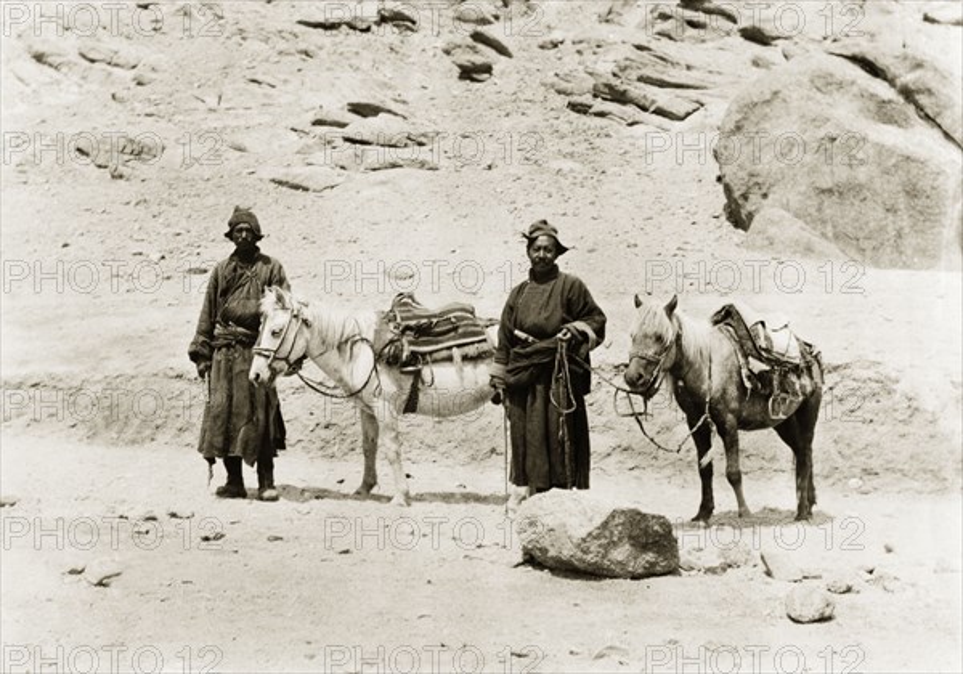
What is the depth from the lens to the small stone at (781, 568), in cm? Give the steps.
Opposite edges: (761, 562), (802, 574)
Real size across the line of sight ≈ 25.6 cm
Apparent size = sqrt((802 - 761)^2 + (574 - 562)^2) = 43 px
Focal length ≈ 1200 px
Distance = focal length * real size / apparent size = 1200 * 25.6 / 43 = 714.4 cm
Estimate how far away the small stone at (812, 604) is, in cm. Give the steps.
Opposite edges: (784, 604), (834, 604)
Real size across the line of sight ≈ 27.3 cm
Apparent size = 834 - 784 = 50 px
Distance = focal length * real size / apparent size = 1200 * 27.3 / 50 = 655.2 cm
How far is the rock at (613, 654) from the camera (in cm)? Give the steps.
Opposite edges: (597, 651), (628, 656)
Real size across the line of sight ≈ 15.7 cm
Apparent size = sqrt((628 - 597)^2 + (656 - 651)^2) = 31 px
Distance = focal length * real size / apparent size = 1200 * 15.7 / 31 = 607.7 cm
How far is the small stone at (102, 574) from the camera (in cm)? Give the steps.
Opposite edges: (86, 572), (122, 572)
Real size across the line of sight ≈ 21.6 cm
Apparent size = 122 - 86 = 36 px
Distance = focal length * real size / apparent size = 1200 * 21.6 / 36 = 720.0 cm
